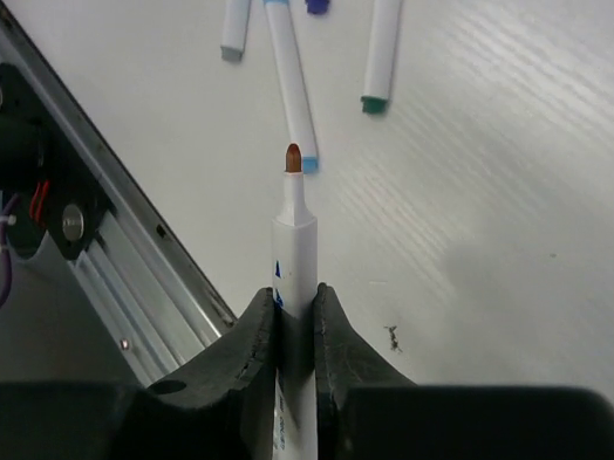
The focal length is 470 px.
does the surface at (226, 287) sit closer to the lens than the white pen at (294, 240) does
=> no
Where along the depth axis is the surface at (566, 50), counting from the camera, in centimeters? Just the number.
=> 17.5
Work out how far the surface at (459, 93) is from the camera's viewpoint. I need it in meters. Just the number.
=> 0.199
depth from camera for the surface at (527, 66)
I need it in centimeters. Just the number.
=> 18.3
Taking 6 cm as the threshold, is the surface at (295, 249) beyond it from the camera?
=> yes
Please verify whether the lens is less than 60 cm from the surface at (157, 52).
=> yes
